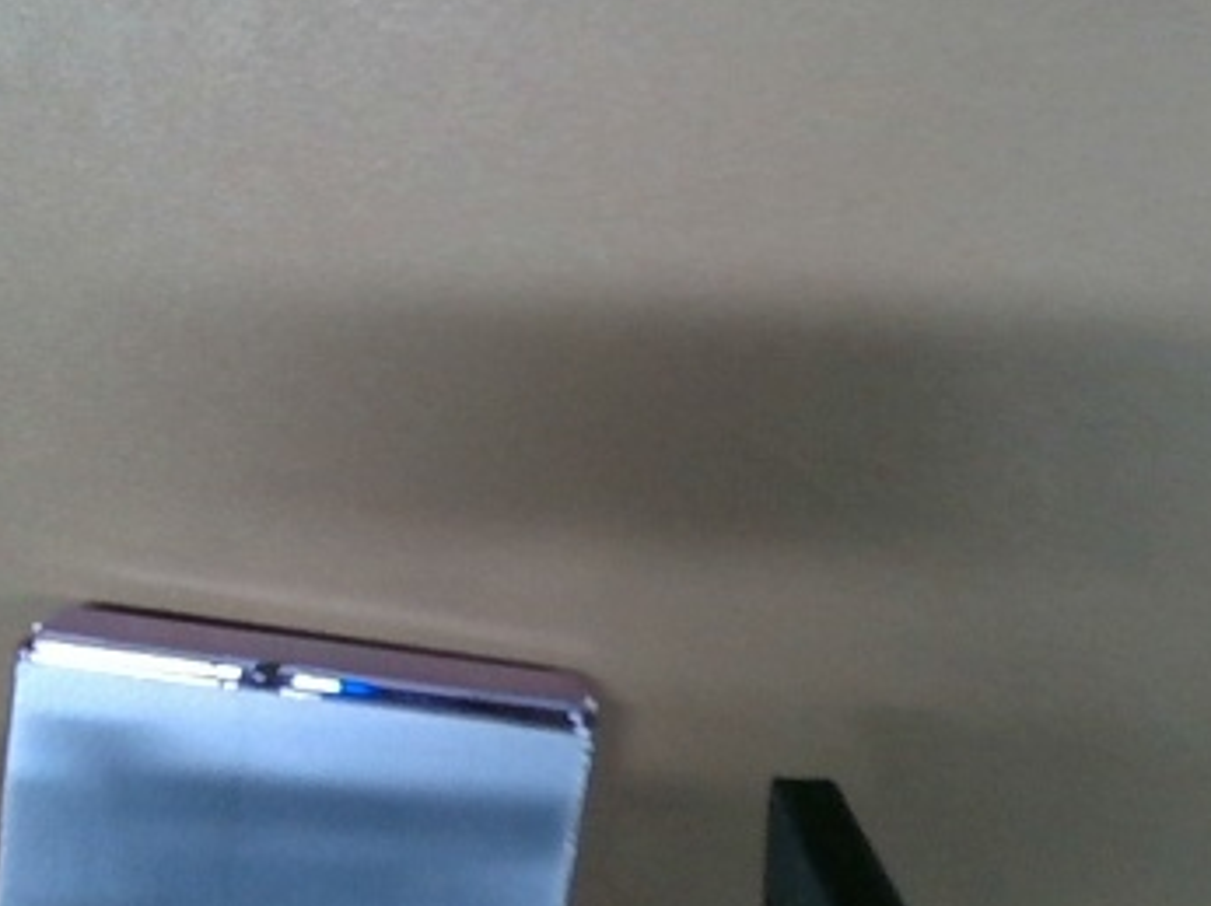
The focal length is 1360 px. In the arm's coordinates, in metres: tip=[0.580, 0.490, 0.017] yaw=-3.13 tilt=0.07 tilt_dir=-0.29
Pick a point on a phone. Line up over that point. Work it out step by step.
Phone: pixel (292, 848)
Spot straight below the gripper: (390, 791)
Offset right in the image ≈ -0.013 m
Offset up in the image ≈ -0.007 m
Image right, in the arm's axes = (cos(yaw), sin(yaw)) = (cos(-3.13), sin(-3.13)) = (-1.000, -0.012)
Image up, in the arm's axes = (-sin(yaw), cos(yaw)) = (0.012, -1.000)
Move = offset right × image right + offset up × image up = -0.013 × (-1.000, -0.012) + (-0.007) × (0.012, -1.000) = (0.013, 0.007) m
New position = tip + move = (0.580, 0.490) + (0.013, 0.007) = (0.593, 0.497) m
Length of the move = √(0.013² + 0.007²) = 0.015 m
Lined up before the move (within 0.02 m)? 0.015 < 0.02, so yes
